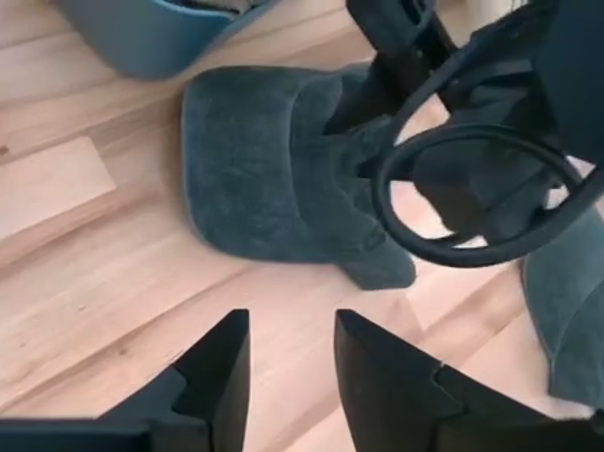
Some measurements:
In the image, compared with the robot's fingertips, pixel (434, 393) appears lower.
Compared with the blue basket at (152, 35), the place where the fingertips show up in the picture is lower.
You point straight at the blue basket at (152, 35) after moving 0.068 meters to the left and 0.085 meters up.
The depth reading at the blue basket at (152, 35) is 0.253 meters.
